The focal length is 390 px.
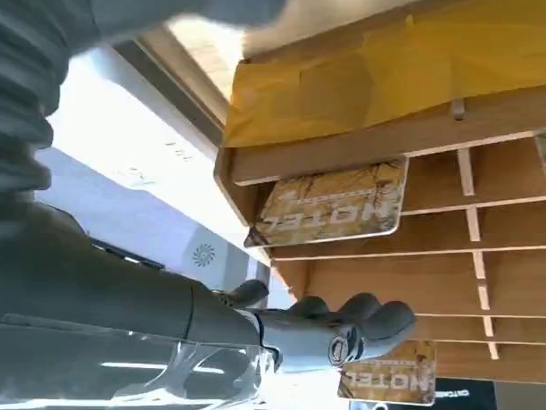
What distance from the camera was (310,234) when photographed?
0.407 feet

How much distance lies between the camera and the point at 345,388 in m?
0.22

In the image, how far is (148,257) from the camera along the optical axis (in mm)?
3560

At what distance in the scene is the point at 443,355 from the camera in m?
0.23

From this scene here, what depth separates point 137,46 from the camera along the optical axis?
0.18 metres

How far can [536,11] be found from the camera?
123 mm

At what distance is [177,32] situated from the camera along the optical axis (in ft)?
0.59

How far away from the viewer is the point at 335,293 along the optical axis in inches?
8.80

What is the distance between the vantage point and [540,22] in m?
0.12
